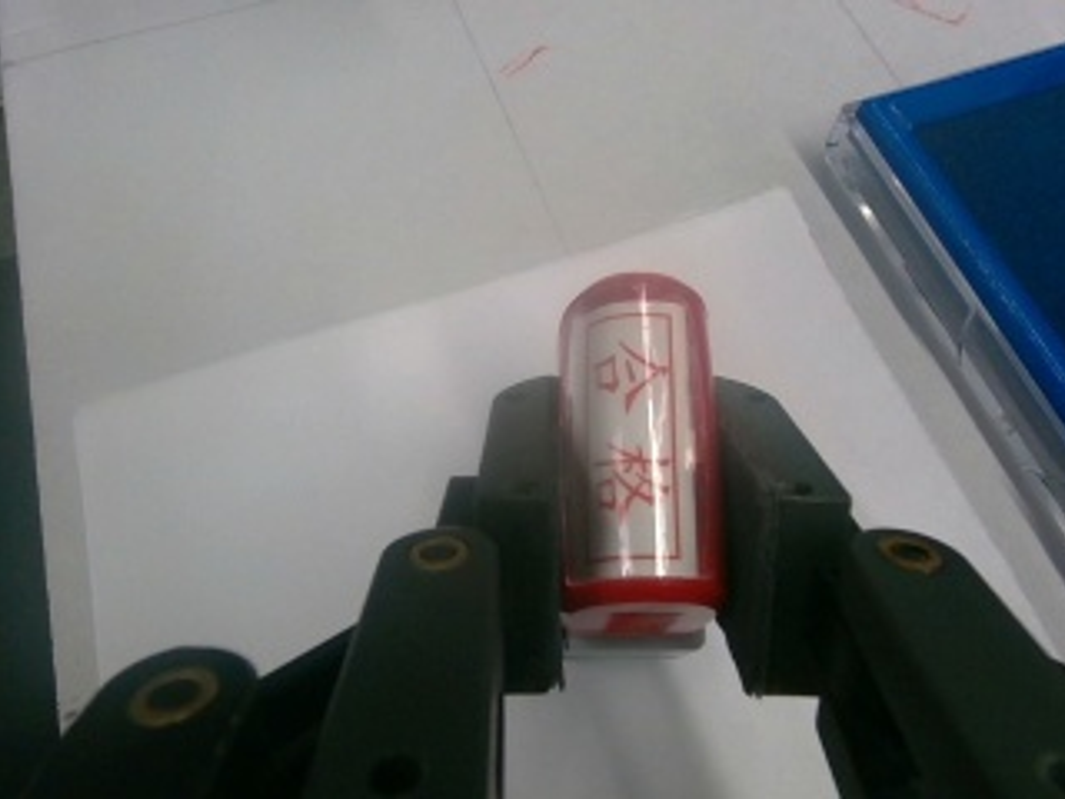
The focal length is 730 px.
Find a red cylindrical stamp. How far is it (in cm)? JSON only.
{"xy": [640, 484], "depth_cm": 8.5}
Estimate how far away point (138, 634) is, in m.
0.12
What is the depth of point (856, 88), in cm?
17.2
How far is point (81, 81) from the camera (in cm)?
16.7
